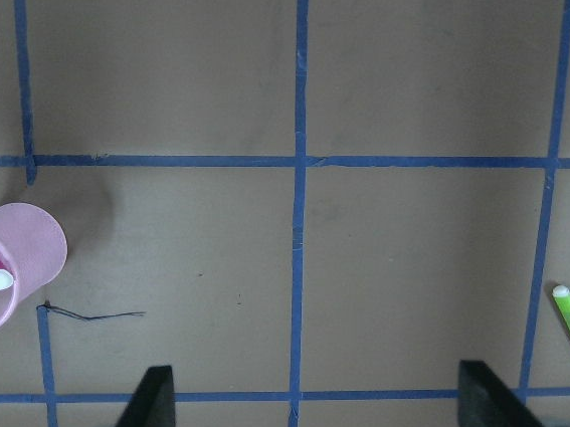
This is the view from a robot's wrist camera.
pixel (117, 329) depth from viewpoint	18 inches
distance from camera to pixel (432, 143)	17 inches
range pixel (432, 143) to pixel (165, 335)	12 inches
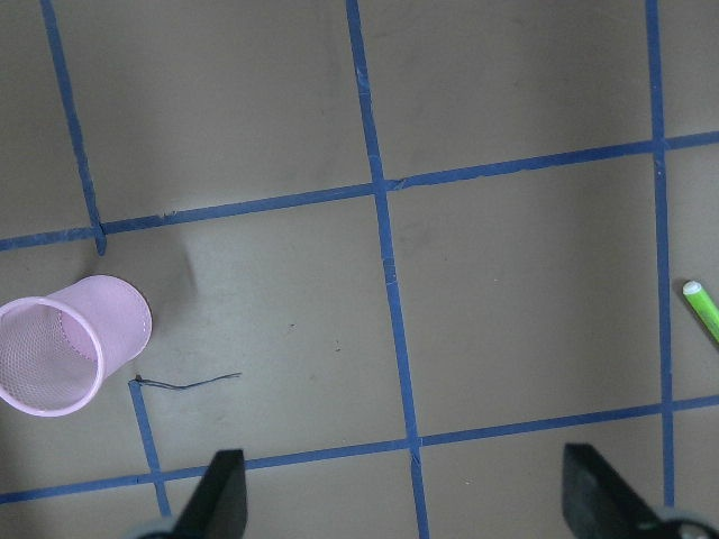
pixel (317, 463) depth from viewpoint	19 inches
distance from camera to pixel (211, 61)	17 inches
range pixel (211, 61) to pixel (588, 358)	16 inches
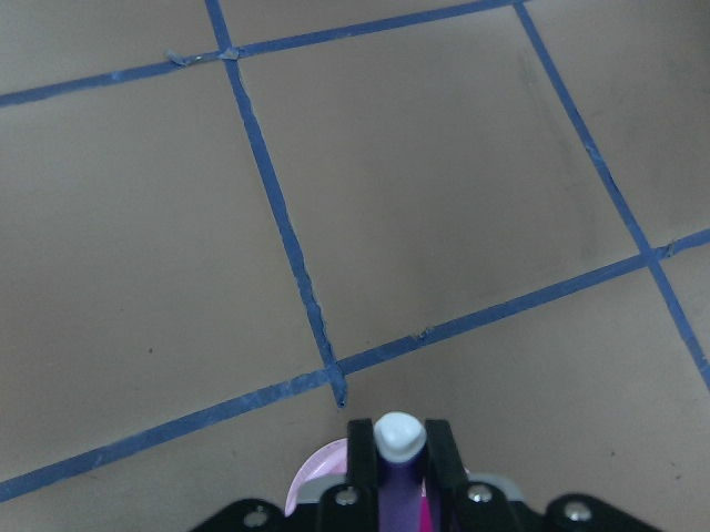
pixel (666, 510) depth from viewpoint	13 inches
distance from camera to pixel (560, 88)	16 inches
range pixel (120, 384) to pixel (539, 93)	14 inches
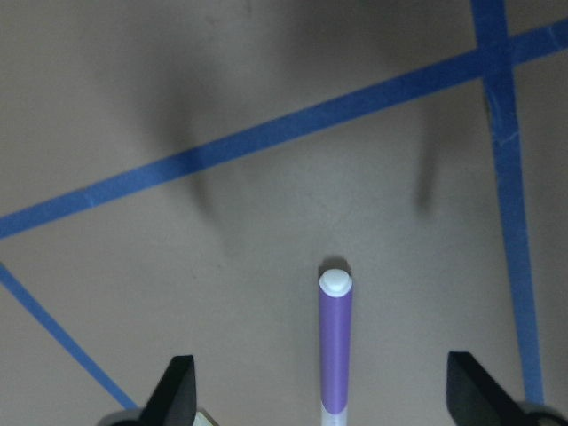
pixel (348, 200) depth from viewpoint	7 inches
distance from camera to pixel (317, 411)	10 inches
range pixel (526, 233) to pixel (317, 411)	7 inches
